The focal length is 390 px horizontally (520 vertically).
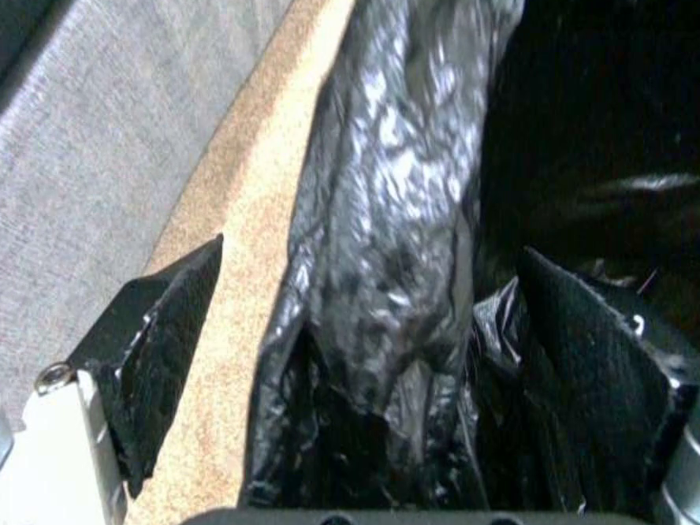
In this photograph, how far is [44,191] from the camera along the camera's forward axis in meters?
0.257

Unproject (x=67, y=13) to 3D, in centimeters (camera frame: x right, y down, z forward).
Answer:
(-17.5, -11.6, 23.1)

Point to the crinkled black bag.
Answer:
[388,236]

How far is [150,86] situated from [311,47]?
0.601 feet

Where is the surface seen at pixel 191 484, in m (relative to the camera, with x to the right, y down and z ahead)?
(-0.134, 0.141, 0.321)

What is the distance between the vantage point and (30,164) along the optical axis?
0.242m

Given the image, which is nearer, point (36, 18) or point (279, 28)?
point (36, 18)

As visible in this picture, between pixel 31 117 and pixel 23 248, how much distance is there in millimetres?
70

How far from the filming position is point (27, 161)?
9.44 inches

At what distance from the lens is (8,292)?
10.14 inches

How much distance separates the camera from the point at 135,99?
0.297m

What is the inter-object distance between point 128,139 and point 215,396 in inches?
6.97

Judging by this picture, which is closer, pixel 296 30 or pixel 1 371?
pixel 1 371

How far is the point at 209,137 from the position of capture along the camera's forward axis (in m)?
0.396

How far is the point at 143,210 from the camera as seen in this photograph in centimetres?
34.7

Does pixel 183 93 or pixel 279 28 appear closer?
pixel 183 93

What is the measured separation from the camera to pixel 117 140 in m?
0.295

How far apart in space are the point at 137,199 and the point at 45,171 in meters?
0.086
